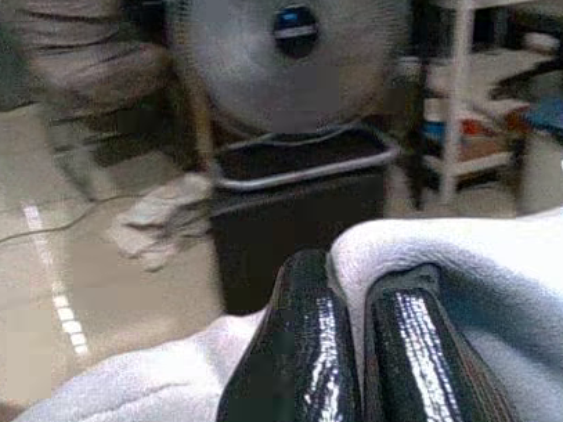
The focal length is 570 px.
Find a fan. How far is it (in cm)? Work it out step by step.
Position in the image: (292, 38)
Endpoints: (173, 15), (408, 15)
Size in the image = 408 − 173 = 235 px
Physical size ≈ 43.4 cm
Depth = focal length × physical size / size in the image = 570 × 43.4 / 235 = 105.3 cm
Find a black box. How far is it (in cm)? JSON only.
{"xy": [259, 227], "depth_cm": 108.4}
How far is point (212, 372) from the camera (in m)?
0.11
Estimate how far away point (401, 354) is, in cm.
6.8
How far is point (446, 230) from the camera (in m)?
0.09
